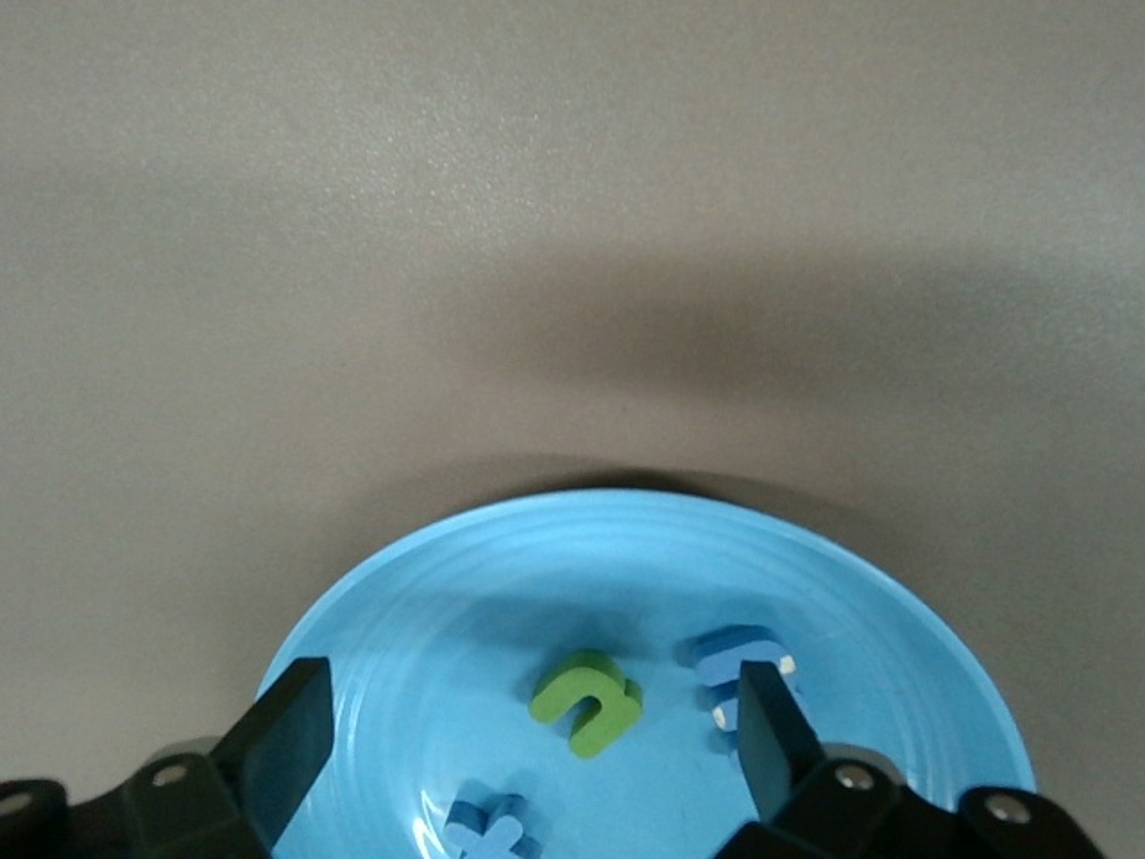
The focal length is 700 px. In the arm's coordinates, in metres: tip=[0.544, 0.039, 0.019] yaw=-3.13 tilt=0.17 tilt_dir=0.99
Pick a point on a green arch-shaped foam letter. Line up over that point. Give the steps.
Green arch-shaped foam letter: pixel (587, 700)
Spot straight below the gripper: (548, 648)
Gap right in the image ≈ 0.011 m
Gap up in the image ≈ -0.015 m
Image right, in the arm's axes = (cos(yaw), sin(yaw)) = (cos(-3.13), sin(-3.13)) = (-1.000, -0.012)
Image up, in the arm's axes = (-sin(yaw), cos(yaw)) = (0.012, -1.000)
Move = gap right * image right + gap up * image up = 0.011 * (-1.000, -0.012) + (-0.015) * (0.012, -1.000) = (-0.011, 0.015) m
Goal = tip + move = (0.544, 0.039) + (-0.011, 0.015) = (0.533, 0.054) m
Length of the move = sqrt((-0.011)^2 + 0.015^2) = 0.019 m
Lined up before moving (within 0.02 m)? 0.019 < 0.02, so yes
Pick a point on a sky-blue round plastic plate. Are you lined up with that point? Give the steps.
Sky-blue round plastic plate: pixel (895, 618)
Spot straight below the gripper: (548, 648)
Gap right in the image ≈ 0.083 m
Gap up in the image ≈ 0.019 m
Image right, in the arm's axes = (cos(yaw), sin(yaw)) = (cos(-3.13), sin(-3.13)) = (-1.000, -0.012)
Image up, in the arm's axes = (-sin(yaw), cos(yaw)) = (0.012, -1.000)
Move = gap right * image right + gap up * image up = 0.083 * (-1.000, -0.012) + 0.019 * (0.012, -1.000) = (-0.083, -0.020) m
Goal = tip + move = (0.544, 0.039) + (-0.083, -0.020) = (0.461, 0.019) m
Length of the move = sqrt((-0.083)^2 + (-0.020)^2) = 0.085 m
Lined up (within 0.02 m)? 0.085 >= 0.02, so no
